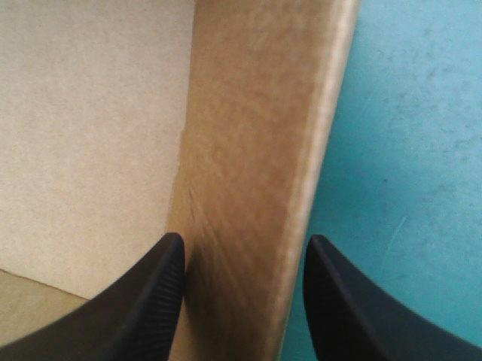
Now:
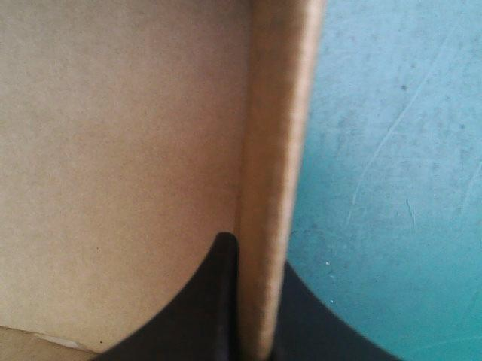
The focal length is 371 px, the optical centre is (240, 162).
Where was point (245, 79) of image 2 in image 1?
[177, 116]
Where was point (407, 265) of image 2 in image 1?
hidden
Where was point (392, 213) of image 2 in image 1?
hidden
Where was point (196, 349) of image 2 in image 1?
on the gripper
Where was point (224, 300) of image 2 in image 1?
on the gripper
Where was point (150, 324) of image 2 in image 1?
on the gripper
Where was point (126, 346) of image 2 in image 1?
on the gripper
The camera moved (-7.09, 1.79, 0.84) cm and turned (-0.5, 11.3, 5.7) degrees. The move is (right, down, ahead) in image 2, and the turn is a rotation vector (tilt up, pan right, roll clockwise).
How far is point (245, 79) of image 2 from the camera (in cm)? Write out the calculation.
In image 1: (177, 116)
Lens distortion: small
With the camera's turn undone = (177, 116) rotated by (0.5, -11.3, -5.7) degrees = (93, 121)
Parallax in x = 93 − 245 = -152 px
Pixels from centre = 93 − 240 = -147 px
Depth = (focal length × move right − pixels from centre × move ahead) ÷ parallax = (371 × (-7.09) − (-147) × 0.84) ÷ (-152) = (-2630.39 − (-123.48)) ÷ (-152) = -2506.91 ÷ (-152) = 16.5 cm
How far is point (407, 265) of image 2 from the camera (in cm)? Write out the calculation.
In image 1: hidden, so can't triangulate
Depth ≈ 18.5 cm
